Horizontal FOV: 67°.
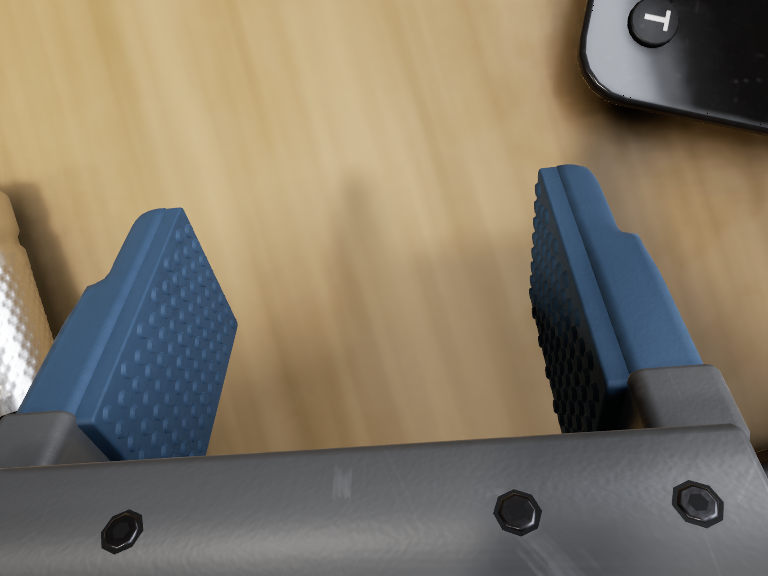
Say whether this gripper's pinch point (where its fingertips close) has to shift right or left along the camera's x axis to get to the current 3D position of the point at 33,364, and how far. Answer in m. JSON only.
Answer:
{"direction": "left", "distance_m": 0.115}

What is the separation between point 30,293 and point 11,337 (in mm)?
19

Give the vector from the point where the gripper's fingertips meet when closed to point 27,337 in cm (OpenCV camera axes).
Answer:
(-11.8, 2.4, 6.7)

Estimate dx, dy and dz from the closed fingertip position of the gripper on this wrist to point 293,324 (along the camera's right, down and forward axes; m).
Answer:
(-0.031, 0.021, 0.093)

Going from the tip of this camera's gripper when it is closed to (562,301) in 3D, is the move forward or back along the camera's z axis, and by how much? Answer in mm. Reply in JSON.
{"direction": "back", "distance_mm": 32}

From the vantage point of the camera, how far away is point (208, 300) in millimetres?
130

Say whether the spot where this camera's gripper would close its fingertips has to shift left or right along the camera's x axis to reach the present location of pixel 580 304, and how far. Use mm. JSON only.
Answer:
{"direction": "right", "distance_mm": 33}

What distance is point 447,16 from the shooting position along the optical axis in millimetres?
227

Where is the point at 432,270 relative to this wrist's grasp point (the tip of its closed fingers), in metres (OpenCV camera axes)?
(0.022, 0.001, 0.094)

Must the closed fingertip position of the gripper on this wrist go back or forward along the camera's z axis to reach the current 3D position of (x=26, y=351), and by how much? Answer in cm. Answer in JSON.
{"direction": "forward", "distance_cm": 6.5}

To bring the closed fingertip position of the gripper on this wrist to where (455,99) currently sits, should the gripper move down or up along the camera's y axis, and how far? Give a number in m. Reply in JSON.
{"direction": "up", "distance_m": 0.066}

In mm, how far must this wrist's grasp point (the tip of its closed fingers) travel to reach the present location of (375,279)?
93

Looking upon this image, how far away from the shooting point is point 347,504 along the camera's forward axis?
0.207 feet

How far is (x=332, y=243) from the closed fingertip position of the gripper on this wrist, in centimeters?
9.6

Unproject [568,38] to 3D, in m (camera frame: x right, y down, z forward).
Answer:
(0.072, -0.098, 0.228)

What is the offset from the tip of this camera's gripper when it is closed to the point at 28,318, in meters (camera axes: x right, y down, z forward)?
(-0.119, 0.018, 0.070)

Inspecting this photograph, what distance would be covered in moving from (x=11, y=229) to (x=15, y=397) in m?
0.061

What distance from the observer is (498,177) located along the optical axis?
0.226 m

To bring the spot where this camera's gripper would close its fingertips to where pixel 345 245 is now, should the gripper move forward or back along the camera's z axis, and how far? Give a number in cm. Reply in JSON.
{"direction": "forward", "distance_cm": 9.4}
